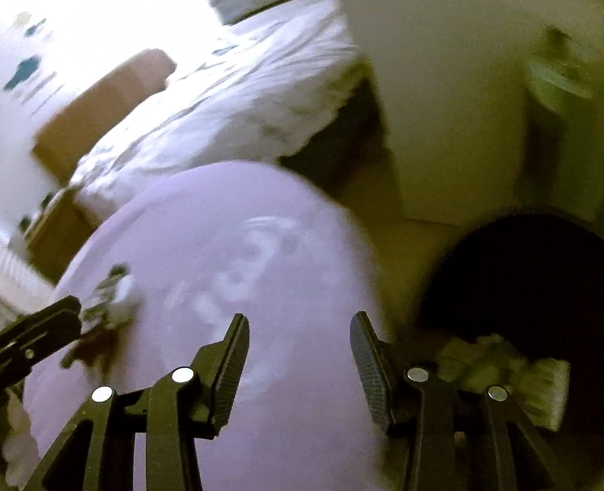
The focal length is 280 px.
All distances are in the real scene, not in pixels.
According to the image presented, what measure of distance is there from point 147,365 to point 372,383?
204 mm

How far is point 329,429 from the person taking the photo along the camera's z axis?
4.92 inches

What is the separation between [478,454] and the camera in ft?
0.15

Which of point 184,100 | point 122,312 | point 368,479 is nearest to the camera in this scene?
point 368,479

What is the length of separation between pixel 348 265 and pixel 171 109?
1812 mm

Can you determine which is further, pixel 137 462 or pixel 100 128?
pixel 100 128

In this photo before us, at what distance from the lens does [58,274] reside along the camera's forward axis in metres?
1.50

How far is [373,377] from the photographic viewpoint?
8.1 centimetres

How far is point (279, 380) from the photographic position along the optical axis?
6.05 inches

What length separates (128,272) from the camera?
11.52 inches

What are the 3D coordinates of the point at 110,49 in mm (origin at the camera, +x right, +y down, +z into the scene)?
(-1819, -1908, 1693)

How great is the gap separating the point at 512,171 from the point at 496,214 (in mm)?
424

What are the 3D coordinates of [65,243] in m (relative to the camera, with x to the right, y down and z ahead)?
(-1.764, -0.033, 1.533)

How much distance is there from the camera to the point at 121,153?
52.44 inches

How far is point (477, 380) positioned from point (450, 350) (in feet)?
0.23

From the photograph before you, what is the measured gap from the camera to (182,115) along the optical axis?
3.842 feet

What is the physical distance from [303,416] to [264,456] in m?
0.04

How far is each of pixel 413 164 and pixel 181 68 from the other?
8.239 feet

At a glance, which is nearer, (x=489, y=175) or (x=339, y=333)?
(x=339, y=333)

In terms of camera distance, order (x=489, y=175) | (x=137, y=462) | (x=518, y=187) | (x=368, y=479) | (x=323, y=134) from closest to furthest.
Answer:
(x=368, y=479) → (x=137, y=462) → (x=518, y=187) → (x=489, y=175) → (x=323, y=134)

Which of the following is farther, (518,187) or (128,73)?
(128,73)

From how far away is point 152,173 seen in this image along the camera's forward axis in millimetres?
619

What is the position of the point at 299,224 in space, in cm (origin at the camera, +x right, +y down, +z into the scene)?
(-0.2, -1.7, 22.5)
